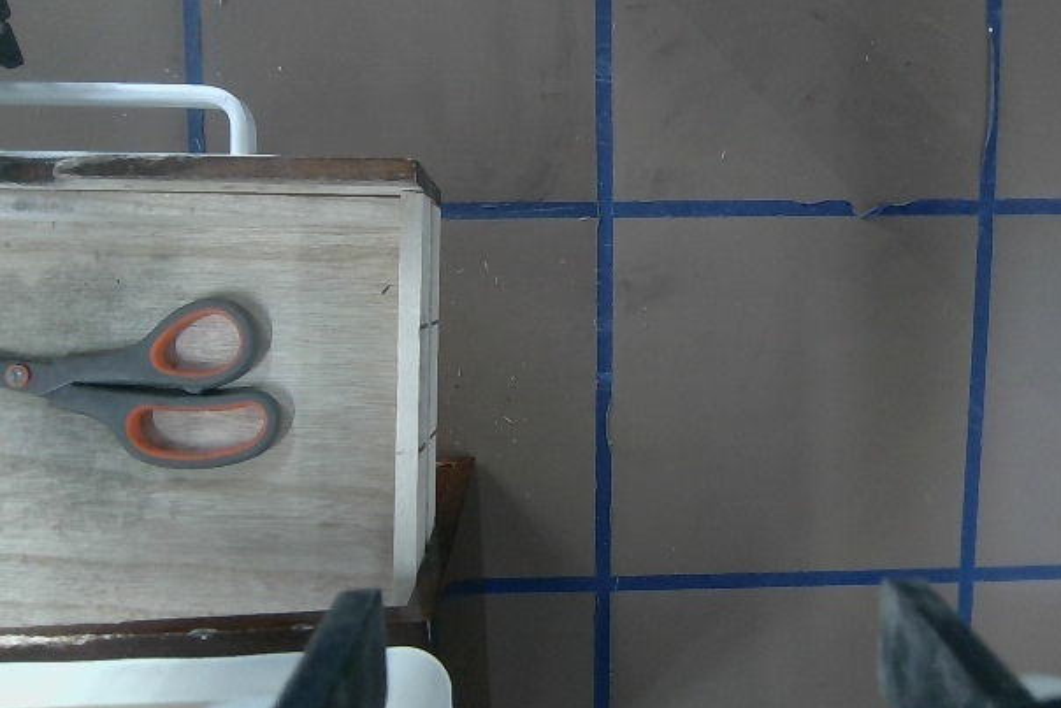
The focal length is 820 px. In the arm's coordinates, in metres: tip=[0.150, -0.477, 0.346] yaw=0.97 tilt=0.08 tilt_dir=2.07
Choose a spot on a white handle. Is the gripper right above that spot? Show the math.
White handle: pixel (188, 95)
Going straight down, the gripper lands at: (567, 375)
Error right in the picture ≈ -0.163 m
Error up in the picture ≈ 0.144 m
Picture right, in the arm's axes = (cos(yaw), sin(yaw)) = (cos(0.97), sin(0.97)) = (0.565, 0.825)
Picture up, in the arm's axes = (-sin(yaw), cos(yaw)) = (-0.825, 0.565)
Move = error right × picture right + error up × picture up = -0.163 × (0.565, 0.825) + 0.144 × (-0.825, 0.565) = (-0.211, -0.053) m
Target = tip + move = (0.150, -0.477) + (-0.211, -0.053) = (-0.061, -0.530) m
Distance to move = √((-0.211)² + (-0.053)²) = 0.218 m
Lined up (within 0.02 m)? 0.218 ≥ 0.02, so no
